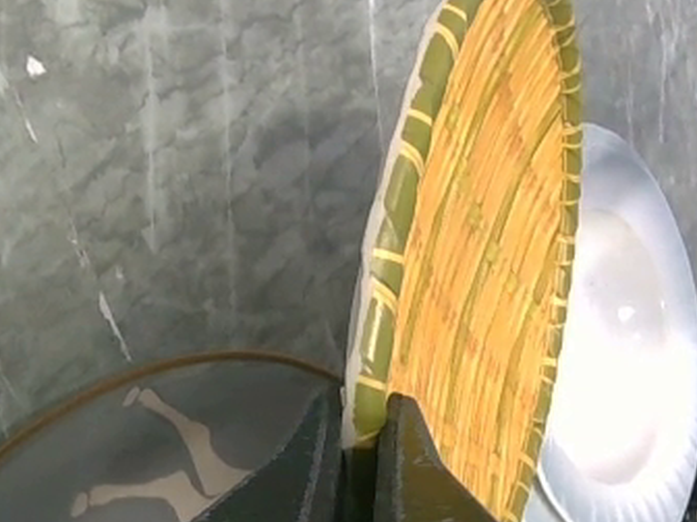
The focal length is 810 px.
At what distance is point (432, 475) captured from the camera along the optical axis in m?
0.099

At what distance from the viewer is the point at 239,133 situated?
0.281 metres

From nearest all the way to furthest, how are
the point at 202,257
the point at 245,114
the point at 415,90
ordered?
the point at 415,90, the point at 202,257, the point at 245,114

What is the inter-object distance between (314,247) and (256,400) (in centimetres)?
7.2

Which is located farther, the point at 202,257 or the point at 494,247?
the point at 202,257

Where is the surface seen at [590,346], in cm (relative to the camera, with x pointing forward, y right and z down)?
(38.3, 11.6, 4.1)

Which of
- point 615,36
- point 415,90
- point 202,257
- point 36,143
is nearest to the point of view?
point 415,90

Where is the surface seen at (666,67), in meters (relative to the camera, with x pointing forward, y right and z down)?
(0.550, 0.218, -0.133)

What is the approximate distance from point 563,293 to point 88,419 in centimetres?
14.7

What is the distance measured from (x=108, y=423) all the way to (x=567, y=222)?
150mm

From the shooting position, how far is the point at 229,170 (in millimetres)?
276

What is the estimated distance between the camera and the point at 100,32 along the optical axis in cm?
25.0

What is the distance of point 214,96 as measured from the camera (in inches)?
10.87

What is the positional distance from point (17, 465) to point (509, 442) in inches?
5.33

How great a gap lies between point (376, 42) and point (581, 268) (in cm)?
14.5

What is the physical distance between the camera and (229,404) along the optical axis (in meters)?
0.240

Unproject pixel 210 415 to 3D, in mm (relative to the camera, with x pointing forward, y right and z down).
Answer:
(236, -40, 45)

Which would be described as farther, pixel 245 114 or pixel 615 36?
pixel 615 36

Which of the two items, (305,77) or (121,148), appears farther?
(305,77)

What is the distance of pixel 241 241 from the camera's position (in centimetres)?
27.5

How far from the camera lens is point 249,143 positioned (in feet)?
0.931

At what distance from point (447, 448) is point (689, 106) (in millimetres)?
462

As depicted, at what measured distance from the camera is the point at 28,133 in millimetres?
230
